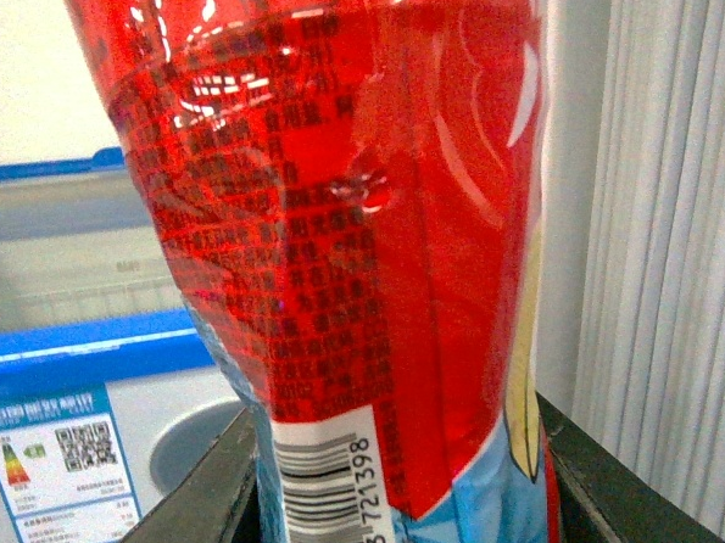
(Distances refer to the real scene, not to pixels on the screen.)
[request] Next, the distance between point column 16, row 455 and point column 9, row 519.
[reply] Straight line: 0.042 metres.
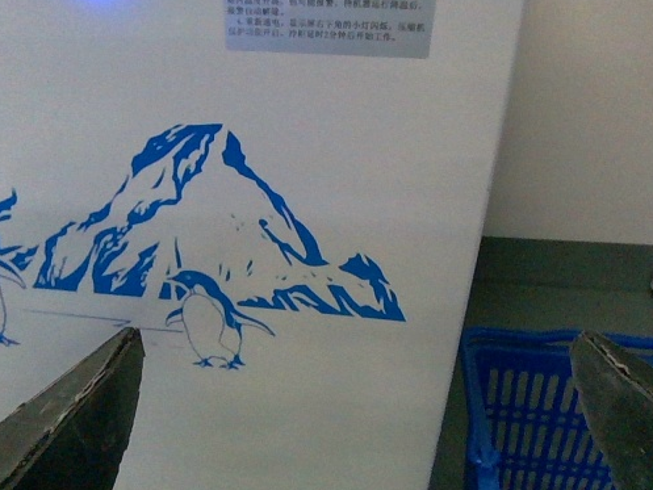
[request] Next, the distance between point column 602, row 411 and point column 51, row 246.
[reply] Straight line: 0.307 metres.
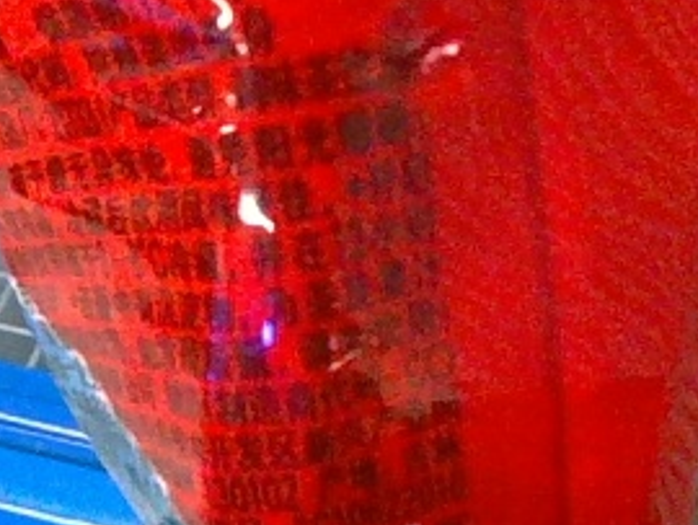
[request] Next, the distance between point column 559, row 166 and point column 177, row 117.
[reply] Straight line: 0.022 metres.
